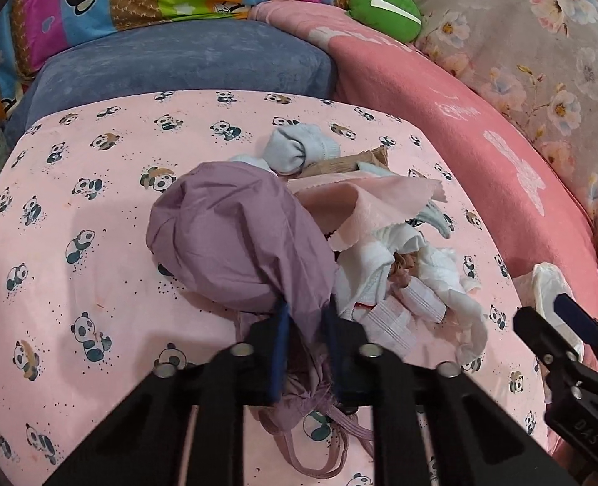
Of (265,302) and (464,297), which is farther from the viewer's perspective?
(464,297)

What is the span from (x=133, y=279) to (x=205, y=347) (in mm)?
68

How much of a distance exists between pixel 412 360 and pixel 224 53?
570 millimetres

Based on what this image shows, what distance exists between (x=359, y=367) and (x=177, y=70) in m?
0.473

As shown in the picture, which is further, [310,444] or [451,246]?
[451,246]

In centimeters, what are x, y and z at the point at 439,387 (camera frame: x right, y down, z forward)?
(4.1, 4.3, 5.8)

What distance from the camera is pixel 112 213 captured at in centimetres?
16.6

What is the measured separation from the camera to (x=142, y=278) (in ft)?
0.495

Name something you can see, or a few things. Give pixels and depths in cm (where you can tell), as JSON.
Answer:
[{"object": "purple cloth", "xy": [237, 247], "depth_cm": 10.5}, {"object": "panda-print bench", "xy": [74, 197]}]

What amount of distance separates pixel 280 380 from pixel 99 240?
0.174 m

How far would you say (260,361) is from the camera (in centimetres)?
7.6

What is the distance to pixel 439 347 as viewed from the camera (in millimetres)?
183

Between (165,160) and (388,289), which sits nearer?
(388,289)

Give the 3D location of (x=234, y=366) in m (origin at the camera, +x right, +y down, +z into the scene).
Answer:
(-0.020, 0.038, 0.071)

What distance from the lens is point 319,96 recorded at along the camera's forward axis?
1.942ft

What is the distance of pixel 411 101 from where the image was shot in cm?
42.2

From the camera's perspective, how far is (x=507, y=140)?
0.486m

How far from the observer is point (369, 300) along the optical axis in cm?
16.4
